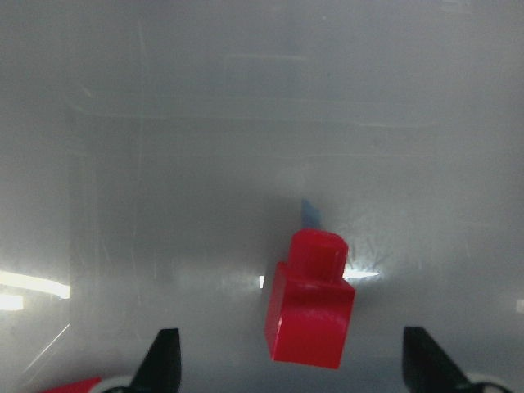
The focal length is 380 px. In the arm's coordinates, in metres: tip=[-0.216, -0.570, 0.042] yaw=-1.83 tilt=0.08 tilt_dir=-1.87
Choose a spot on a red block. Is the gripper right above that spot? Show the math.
Red block: pixel (309, 306)
Where the gripper would land: (291, 327)
Gap right in the image ≈ 0.008 m
Gap up in the image ≈ 0.009 m
Image right, in the arm's axes = (cos(yaw), sin(yaw)) = (cos(-1.83), sin(-1.83)) = (-0.256, -0.967)
Image up, in the arm's axes = (-sin(yaw), cos(yaw)) = (0.967, -0.256)
Move = gap right · image right + gap up · image up = 0.008 · (-0.256, -0.967) + 0.009 · (0.967, -0.256) = (0.007, -0.010) m
Goal = tip + move = (-0.216, -0.570) + (0.007, -0.010) = (-0.209, -0.580) m
Distance to move = √(0.007² + (-0.010)²) = 0.012 m
Lined up (within 0.02 m)? 0.012 < 0.02, so yes
